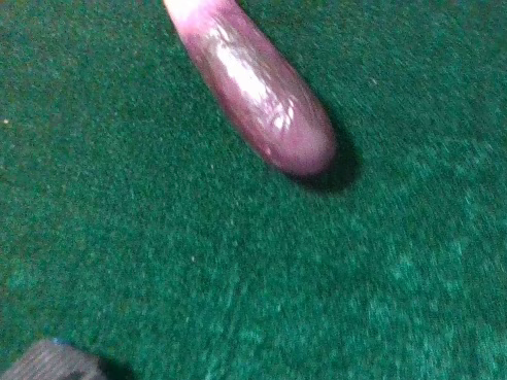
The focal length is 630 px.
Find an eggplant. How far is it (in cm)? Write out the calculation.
Pixel: (255, 92)
Edges: (220, 103), (282, 56)
Span in pixels = √((282 − 220)² + (103 − 56)²) = 78 px
Real span ≈ 4.0 cm
Distance = focal length × real span / span in pixels = 630 × 4.0 / 78 = 32.3 cm
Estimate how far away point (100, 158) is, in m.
0.351
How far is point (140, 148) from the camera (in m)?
0.352
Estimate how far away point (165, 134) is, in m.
0.353
